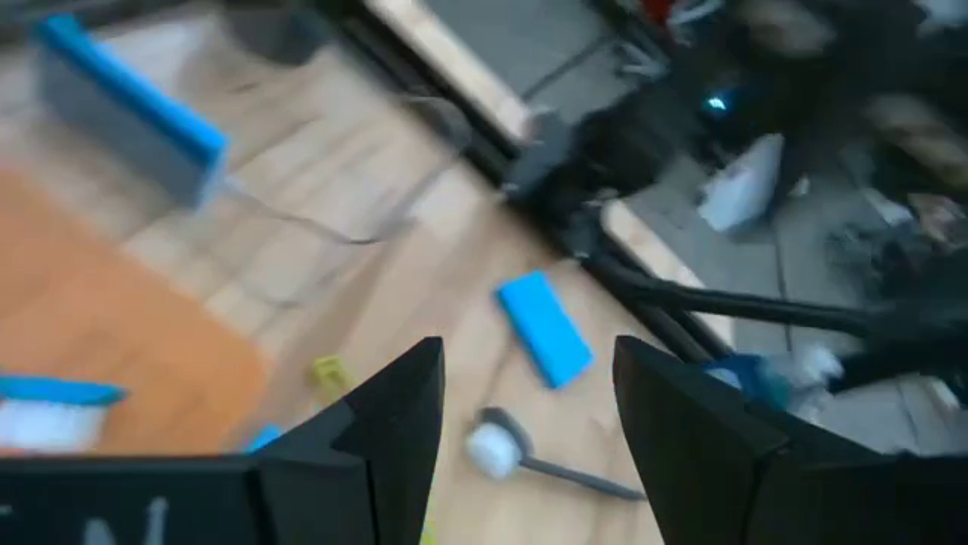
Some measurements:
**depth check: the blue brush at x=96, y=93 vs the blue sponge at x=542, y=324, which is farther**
The blue sponge.

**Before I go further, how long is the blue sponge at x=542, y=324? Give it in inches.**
Around 4.1 inches.

